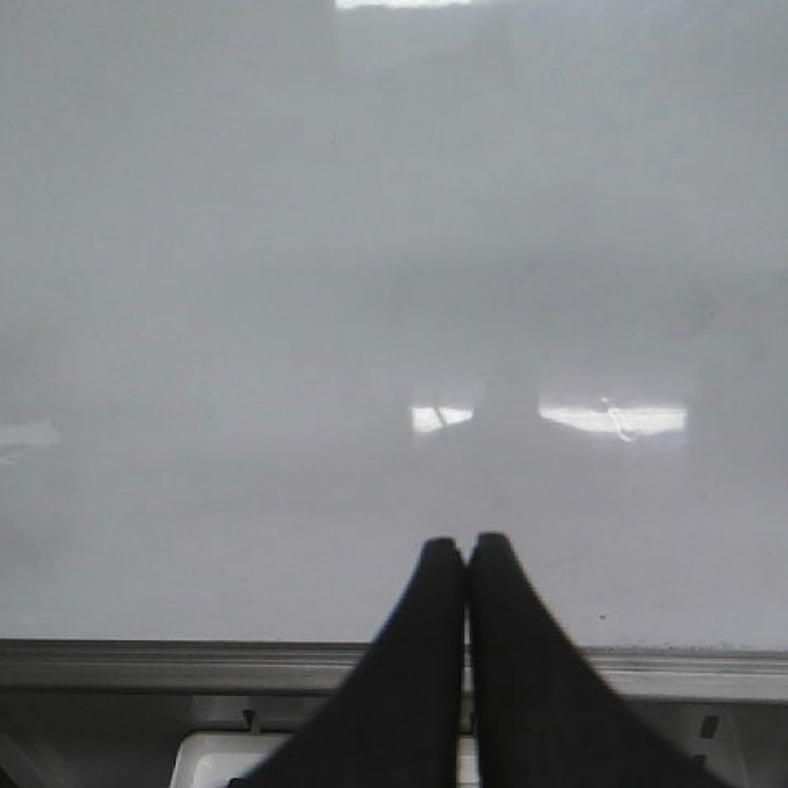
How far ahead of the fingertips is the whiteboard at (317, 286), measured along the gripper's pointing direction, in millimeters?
204mm
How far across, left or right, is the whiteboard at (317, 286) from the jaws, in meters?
0.056m to the left
